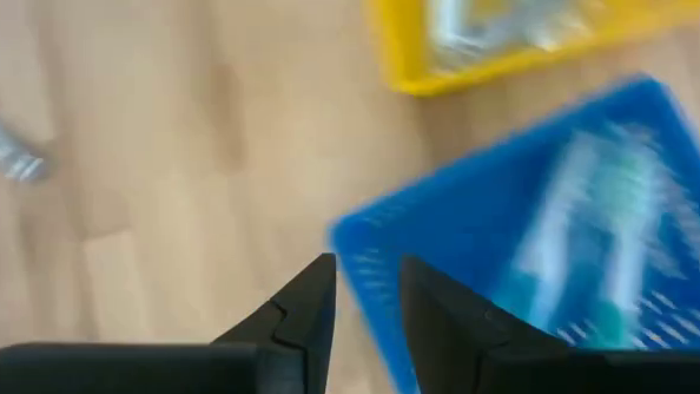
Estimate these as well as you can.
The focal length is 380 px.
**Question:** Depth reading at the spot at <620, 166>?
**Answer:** 6.6 in

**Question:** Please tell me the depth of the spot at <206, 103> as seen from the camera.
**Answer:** 9.8 in

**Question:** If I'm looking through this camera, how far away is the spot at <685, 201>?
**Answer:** 6.5 in

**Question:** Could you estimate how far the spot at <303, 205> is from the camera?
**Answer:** 9.3 in

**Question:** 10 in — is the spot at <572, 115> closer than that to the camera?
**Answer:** yep

